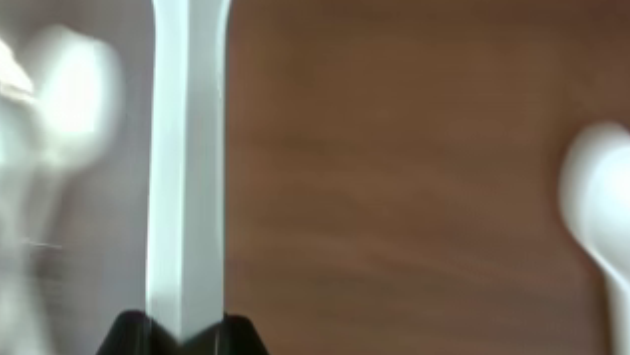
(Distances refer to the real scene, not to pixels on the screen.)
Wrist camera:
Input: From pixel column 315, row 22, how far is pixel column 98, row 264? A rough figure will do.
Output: 15 centimetres.
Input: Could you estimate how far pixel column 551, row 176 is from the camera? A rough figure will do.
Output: 29 centimetres.
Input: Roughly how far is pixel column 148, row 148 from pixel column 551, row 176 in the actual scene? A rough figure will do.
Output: 17 centimetres.
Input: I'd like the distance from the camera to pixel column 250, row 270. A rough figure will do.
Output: 29 centimetres.
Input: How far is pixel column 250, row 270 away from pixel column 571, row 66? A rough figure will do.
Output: 16 centimetres.
